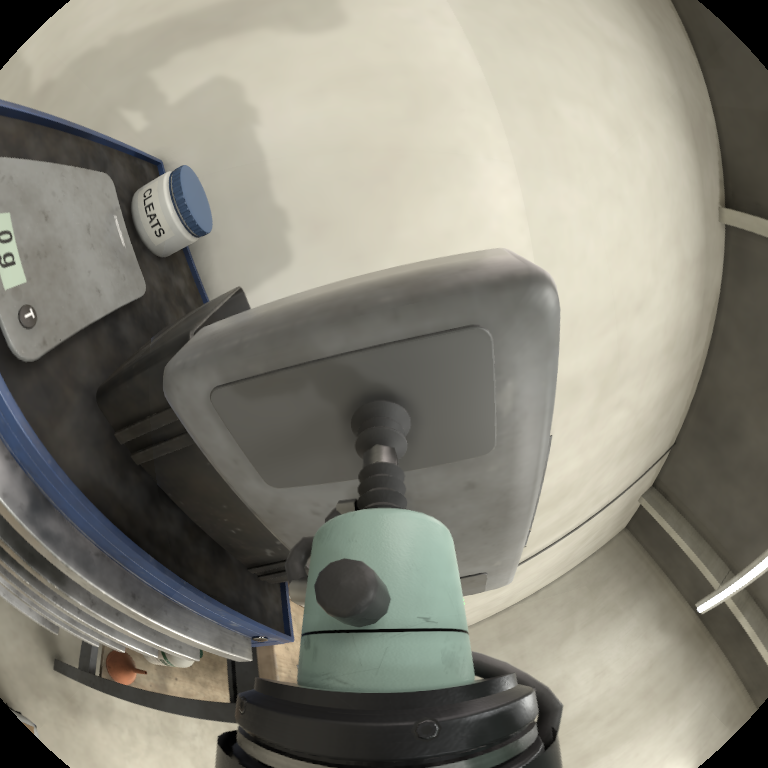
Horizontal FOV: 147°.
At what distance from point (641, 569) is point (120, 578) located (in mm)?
4268

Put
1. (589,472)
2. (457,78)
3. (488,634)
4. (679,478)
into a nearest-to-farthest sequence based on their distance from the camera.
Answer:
(457,78) → (589,472) → (679,478) → (488,634)

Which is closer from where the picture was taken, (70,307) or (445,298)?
(445,298)

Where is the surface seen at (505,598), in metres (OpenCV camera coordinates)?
(1.125, 1.986, 2.109)

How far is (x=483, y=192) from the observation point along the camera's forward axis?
1.710ft

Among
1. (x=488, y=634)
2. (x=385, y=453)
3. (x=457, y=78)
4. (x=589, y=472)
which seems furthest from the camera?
(x=488, y=634)

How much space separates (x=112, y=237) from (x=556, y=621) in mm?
3892

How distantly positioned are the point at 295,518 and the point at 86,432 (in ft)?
0.609

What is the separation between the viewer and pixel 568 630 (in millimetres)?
1932

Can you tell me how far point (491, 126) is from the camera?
1.464 feet

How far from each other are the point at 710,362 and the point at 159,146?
308.3 centimetres

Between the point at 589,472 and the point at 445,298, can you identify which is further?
the point at 589,472

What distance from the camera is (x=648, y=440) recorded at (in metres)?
1.434

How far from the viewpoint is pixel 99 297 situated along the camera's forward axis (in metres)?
0.177

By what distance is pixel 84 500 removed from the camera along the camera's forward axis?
11.9cm

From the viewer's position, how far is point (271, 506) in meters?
0.172

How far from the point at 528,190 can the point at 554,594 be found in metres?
3.657

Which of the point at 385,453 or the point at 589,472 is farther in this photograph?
the point at 589,472

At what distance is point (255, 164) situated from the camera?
15.59 inches

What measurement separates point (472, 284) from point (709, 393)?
283.1 cm

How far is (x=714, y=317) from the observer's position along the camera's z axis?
1.142 meters

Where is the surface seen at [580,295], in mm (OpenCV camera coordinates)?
(572, -257, 713)

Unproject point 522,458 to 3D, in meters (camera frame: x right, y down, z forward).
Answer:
(0.077, 0.041, 0.150)
